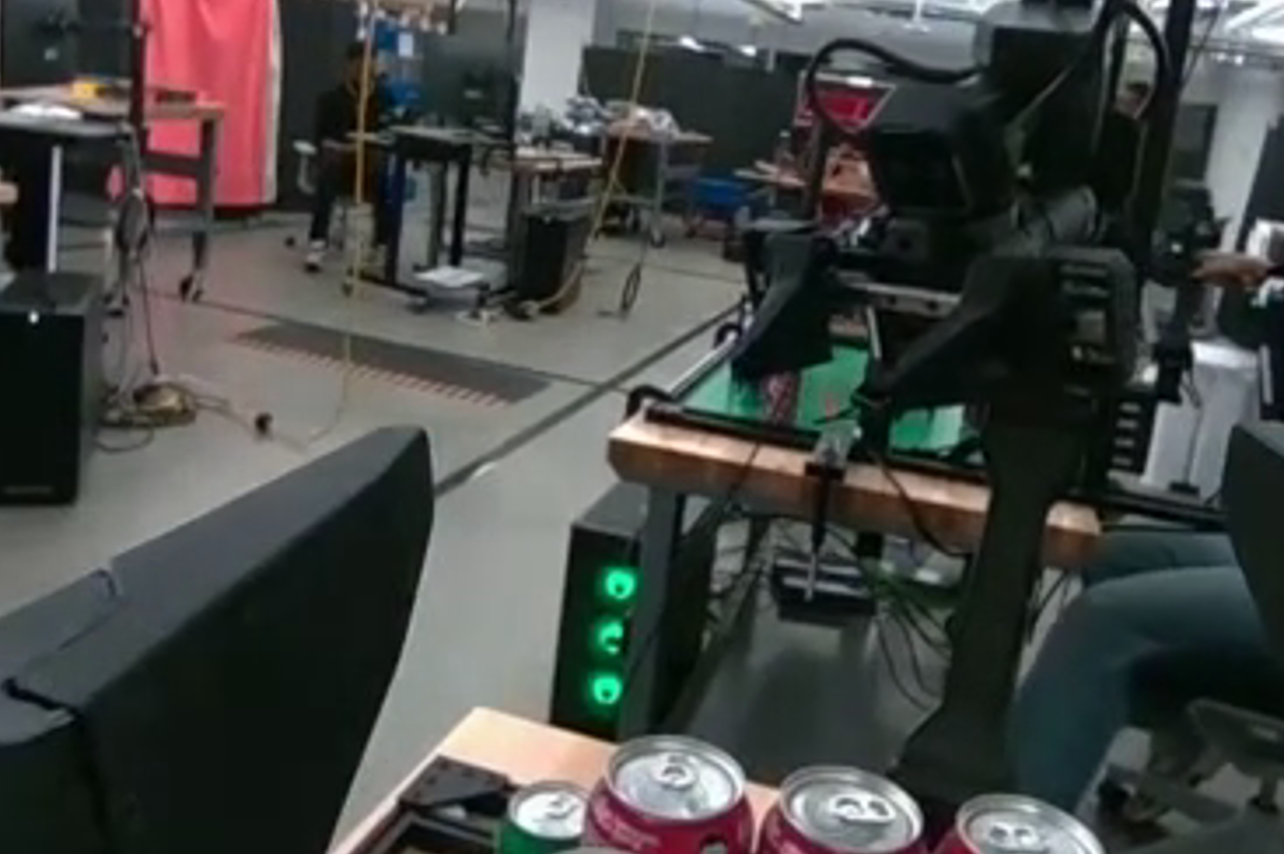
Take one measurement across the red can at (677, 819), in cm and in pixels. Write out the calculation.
Real size ≈ 6.0 cm
Edge pixels: (589, 819), (750, 819)
Size in pixels = 750 - 589 = 161 px
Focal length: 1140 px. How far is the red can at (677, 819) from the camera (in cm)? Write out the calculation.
Distance from the camera = focal length × real size / size in pixels = 1140 × 6.0 / 161 = 42.5 cm
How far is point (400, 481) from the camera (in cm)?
9.9
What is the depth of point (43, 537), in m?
2.975
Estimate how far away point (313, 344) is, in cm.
498.3
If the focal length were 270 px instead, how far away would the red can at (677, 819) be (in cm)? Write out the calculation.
Distance from the camera = focal length × real size / size in pixels = 270 × 6.0 / 161 = 10.1 cm
